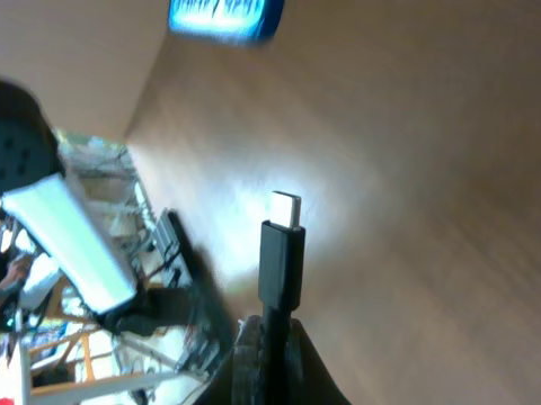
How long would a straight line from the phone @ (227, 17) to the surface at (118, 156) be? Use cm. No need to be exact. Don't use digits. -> Two hundred sixty-four centimetres
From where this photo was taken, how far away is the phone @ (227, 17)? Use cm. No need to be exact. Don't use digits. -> Fourteen centimetres
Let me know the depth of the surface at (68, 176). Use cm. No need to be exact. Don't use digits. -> Thirty-four centimetres
